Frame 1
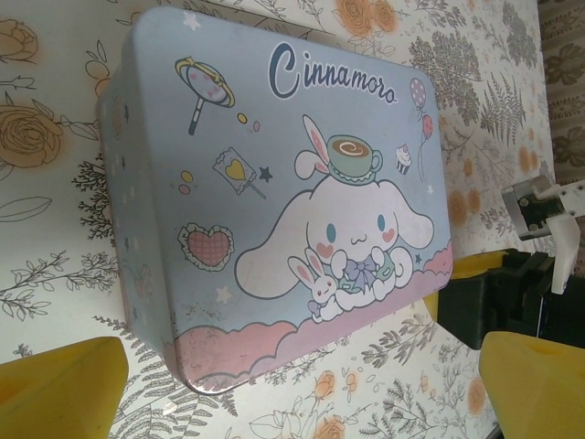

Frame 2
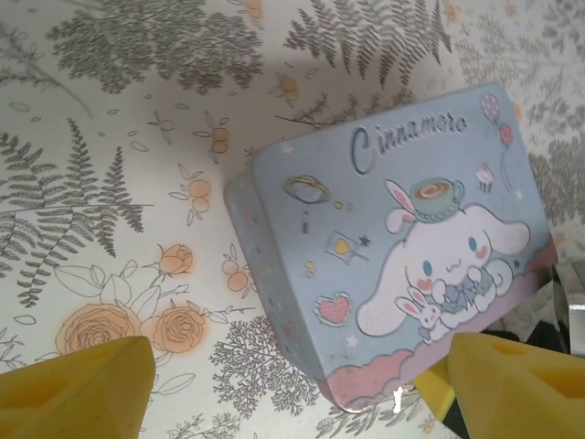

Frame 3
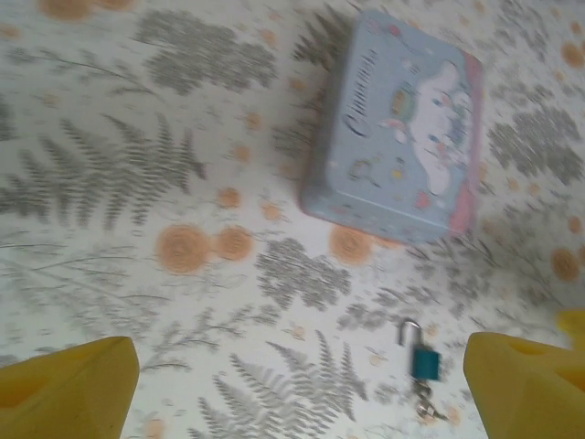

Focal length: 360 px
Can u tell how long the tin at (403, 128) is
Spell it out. seven inches
